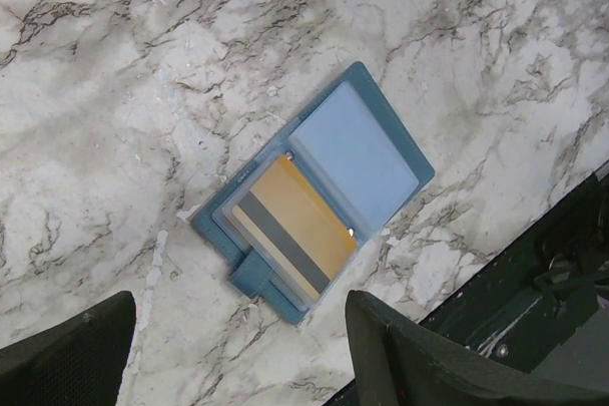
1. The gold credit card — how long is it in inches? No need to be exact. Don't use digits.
Three inches
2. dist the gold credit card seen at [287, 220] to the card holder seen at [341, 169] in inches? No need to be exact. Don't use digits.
Two inches
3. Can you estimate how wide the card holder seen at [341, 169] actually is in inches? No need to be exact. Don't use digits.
Four inches
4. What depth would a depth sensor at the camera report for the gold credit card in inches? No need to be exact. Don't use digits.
Eleven inches
